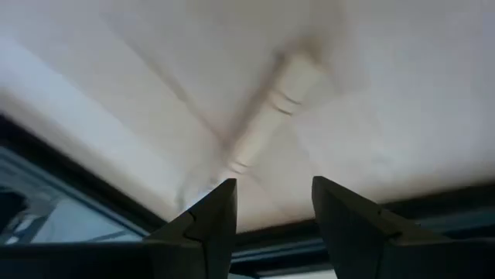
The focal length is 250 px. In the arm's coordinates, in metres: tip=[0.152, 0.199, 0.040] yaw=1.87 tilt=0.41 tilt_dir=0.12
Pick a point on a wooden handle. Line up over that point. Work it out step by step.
Wooden handle: at (270, 108)
Spot straight below the gripper: (273, 106)
Error right in the picture ~ -0.002 m
Error up in the picture ~ -0.002 m
Picture right, in the arm's axes = (cos(yaw), sin(yaw)) = (cos(1.87), sin(1.87)) = (-0.295, 0.956)
Picture up, in the arm's axes = (-sin(yaw), cos(yaw)) = (-0.956, -0.295)
Move = error right * picture right + error up * picture up = -0.002 * (-0.295, 0.956) + (-0.002) * (-0.956, -0.295) = (0.003, -0.001) m
Goal = tip + move = (0.152, 0.199) + (0.003, -0.001) = (0.155, 0.198) m
Distance to move = sqrt(0.003**2 + (-0.001)**2) = 0.003 m
Lined up before moving (within 0.02 m)? 0.003 < 0.02, so yes
